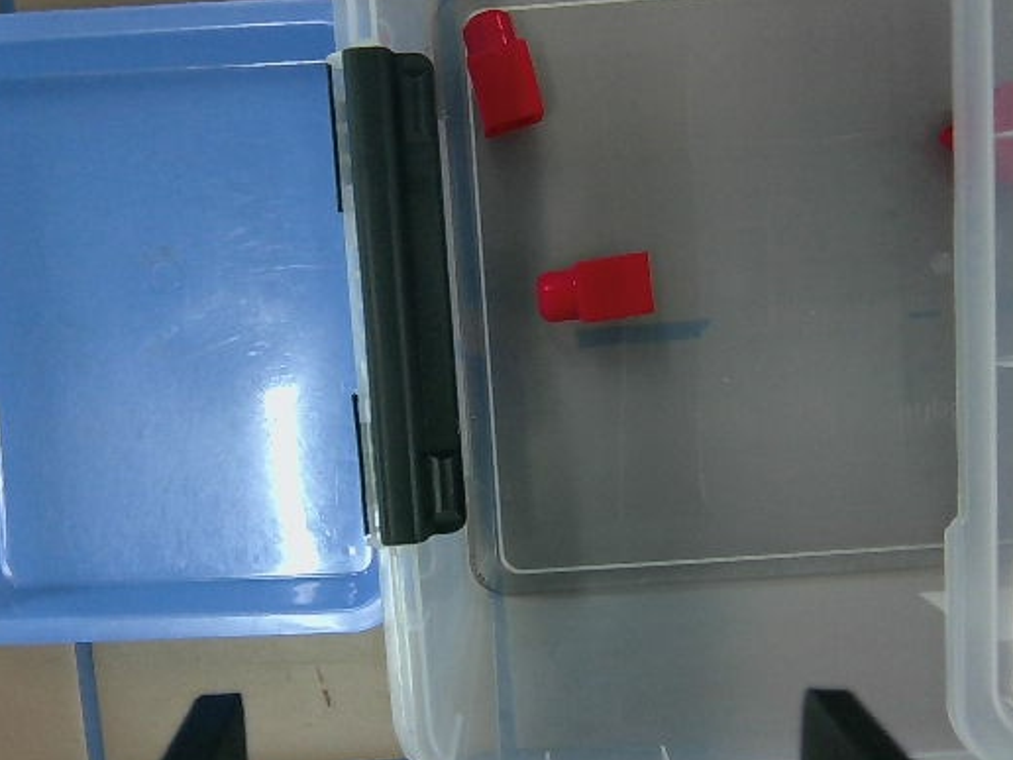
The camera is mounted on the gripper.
1. What is the distance between the red block at 499,57 and the lid at 124,277, measured point to point in cm? Tell me briefly.
roughly 23.8 centimeters
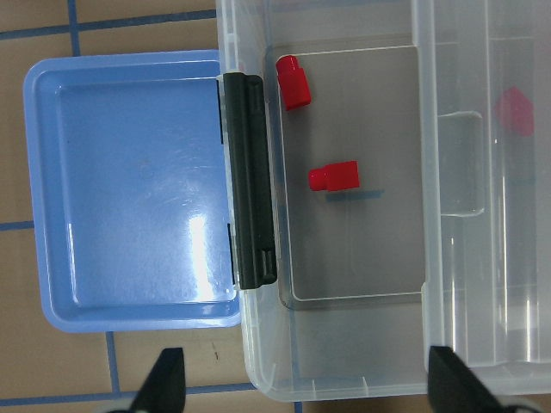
2. What is the distance between the lid at 126,150 and the red block at 336,176, measured point to point in cm? Tell me briefly.
roughly 26.6 centimeters
